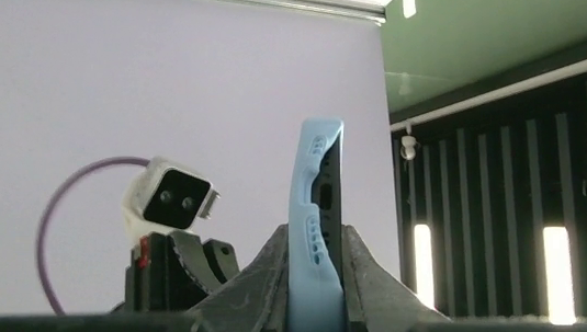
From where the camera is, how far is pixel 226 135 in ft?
2.937

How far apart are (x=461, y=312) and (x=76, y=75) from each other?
226.0 centimetres

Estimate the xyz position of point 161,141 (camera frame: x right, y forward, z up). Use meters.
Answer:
(-0.232, 0.856, 0.043)

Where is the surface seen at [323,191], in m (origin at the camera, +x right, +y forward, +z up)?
(0.008, 0.124, -0.007)

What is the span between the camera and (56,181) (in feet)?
2.600

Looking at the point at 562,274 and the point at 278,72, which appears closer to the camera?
the point at 278,72

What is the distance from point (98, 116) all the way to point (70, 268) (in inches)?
10.09

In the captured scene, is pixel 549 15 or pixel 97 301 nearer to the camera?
pixel 97 301

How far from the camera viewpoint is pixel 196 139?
0.877 m

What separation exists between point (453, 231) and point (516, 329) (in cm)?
264.1

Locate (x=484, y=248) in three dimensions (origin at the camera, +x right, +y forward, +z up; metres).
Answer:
(0.960, 2.302, -0.414)

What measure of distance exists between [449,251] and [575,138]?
96.5 centimetres

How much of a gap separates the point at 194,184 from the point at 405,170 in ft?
8.760

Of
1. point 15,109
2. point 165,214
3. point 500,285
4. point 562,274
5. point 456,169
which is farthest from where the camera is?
point 456,169

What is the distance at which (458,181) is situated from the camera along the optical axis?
2481 mm

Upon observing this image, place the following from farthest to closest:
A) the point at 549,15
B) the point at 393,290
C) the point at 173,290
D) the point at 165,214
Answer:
1. the point at 549,15
2. the point at 165,214
3. the point at 173,290
4. the point at 393,290

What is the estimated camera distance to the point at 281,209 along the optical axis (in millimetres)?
911

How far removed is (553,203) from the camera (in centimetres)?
194.2

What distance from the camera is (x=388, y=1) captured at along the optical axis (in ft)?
3.318

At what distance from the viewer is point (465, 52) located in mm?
1832

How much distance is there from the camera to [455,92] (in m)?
2.247

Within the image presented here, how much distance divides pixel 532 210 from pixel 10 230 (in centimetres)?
200.2

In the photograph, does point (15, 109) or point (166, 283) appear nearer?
point (166, 283)
